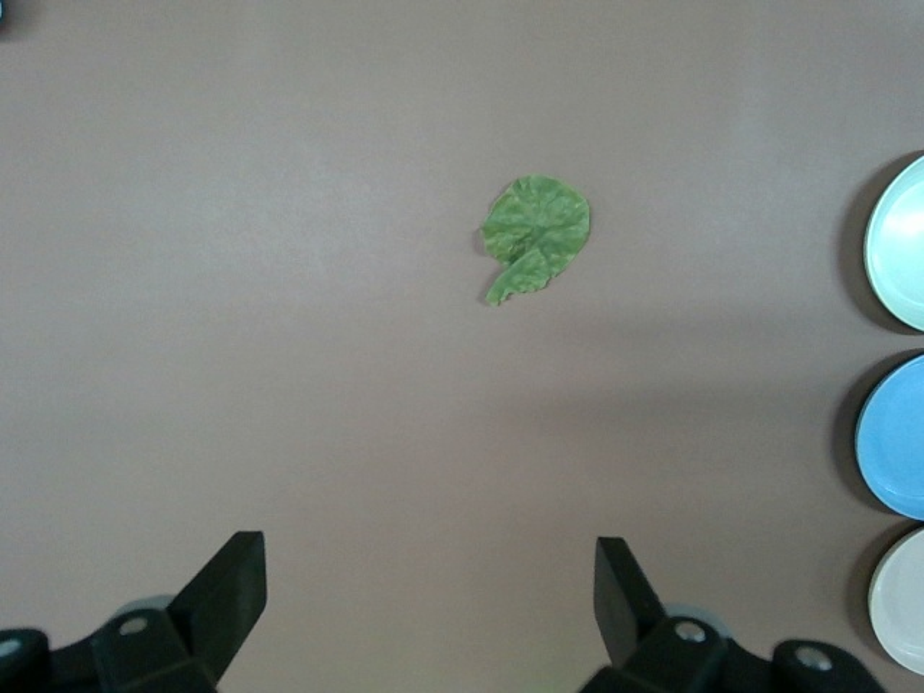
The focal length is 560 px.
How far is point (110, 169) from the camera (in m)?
0.603
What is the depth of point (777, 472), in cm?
64.6
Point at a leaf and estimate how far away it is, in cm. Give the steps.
Pixel: (537, 224)
Endpoints: (492, 206), (559, 274)
Size in pixels = √((559 − 492)² + (274 − 206)²) = 95 px
True size ≈ 10.3 cm
Depth = focal length × true size ÷ size in pixels = 560 × 10.3 ÷ 95 = 60.7 cm
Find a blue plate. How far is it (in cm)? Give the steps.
Pixel: (890, 429)
Endpoints: (890, 374), (890, 507)
Size in pixels = 507 − 374 = 133 px
True size ≈ 15.3 cm
Depth = focal length × true size ÷ size in pixels = 560 × 15.3 ÷ 133 = 64.4 cm
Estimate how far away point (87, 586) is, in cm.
67.4
